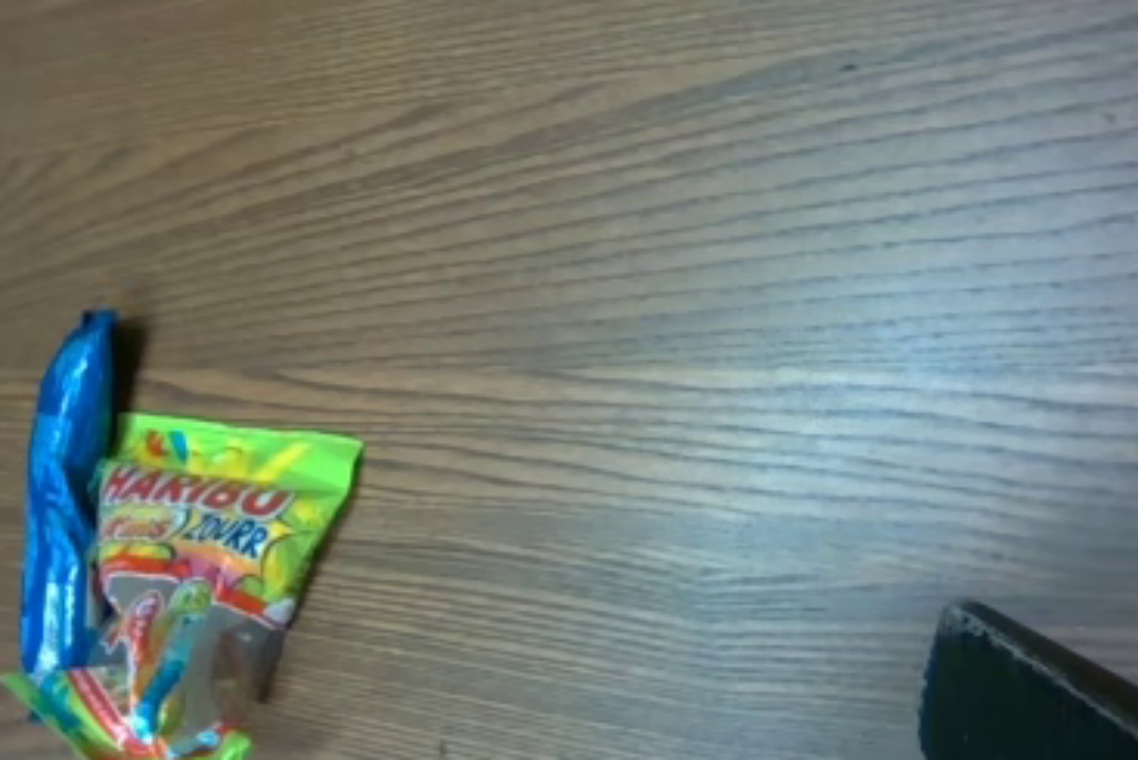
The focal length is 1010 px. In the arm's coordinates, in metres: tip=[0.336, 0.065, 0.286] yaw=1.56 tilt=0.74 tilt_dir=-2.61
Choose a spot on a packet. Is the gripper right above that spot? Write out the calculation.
Packet: at (215, 494)
Where the gripper would land: (789, 524)
Error right in the picture ~ -0.234 m
Error up in the picture ~ 0.007 m
Picture right, in the arm's axes = (cos(yaw), sin(yaw)) = (cos(1.56), sin(1.56)) = (0.011, 1.000)
Picture up, in the arm's axes = (-sin(yaw), cos(yaw)) = (-1.000, 0.011)
Move = error right * picture right + error up * picture up = -0.234 * (0.011, 1.000) + 0.007 * (-1.000, 0.011) = (-0.010, -0.234) m
Target = tip + move = (0.336, 0.065) + (-0.010, -0.234) = (0.326, -0.169) m
Length of the move = sqrt((-0.010)**2 + (-0.234)**2) = 0.234 m
Lined up (within 0.02 m)? 0.234 >= 0.02, so no
